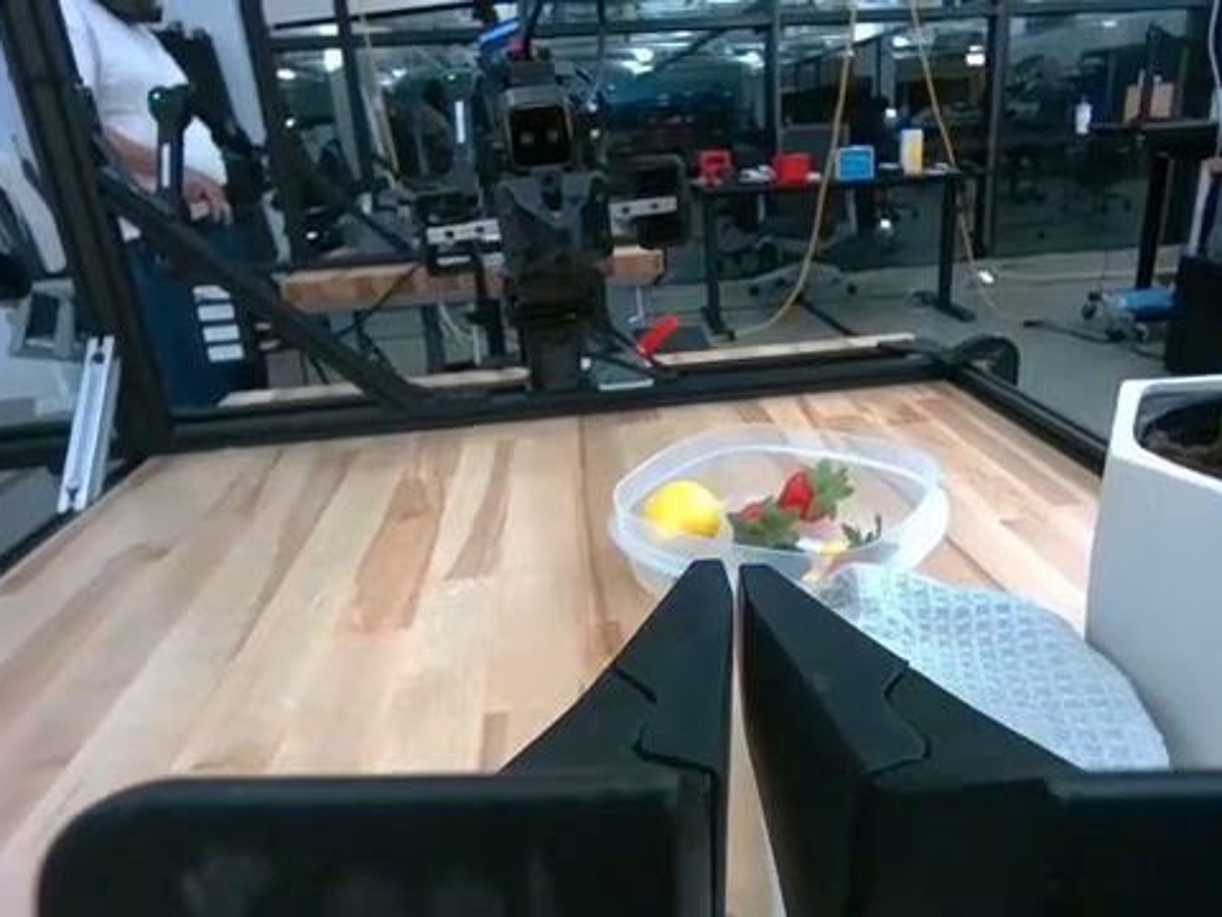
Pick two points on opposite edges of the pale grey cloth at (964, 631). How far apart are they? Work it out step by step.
Real size ≈ 12.5 cm
Endpoints: (856, 566), (1164, 751)
Apparent size = √((1164 - 856)² + (751 - 566)²) = 359 px
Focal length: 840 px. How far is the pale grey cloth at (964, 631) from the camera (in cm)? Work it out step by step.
Depth = focal length × real size / apparent size = 840 × 12.5 / 359 = 29.2 cm
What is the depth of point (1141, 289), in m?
3.95
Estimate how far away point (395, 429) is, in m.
0.73
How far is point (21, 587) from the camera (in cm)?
49.8
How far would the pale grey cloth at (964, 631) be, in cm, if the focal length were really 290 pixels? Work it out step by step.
Depth = focal length × real size / apparent size = 290 × 12.5 / 359 = 10.1 cm
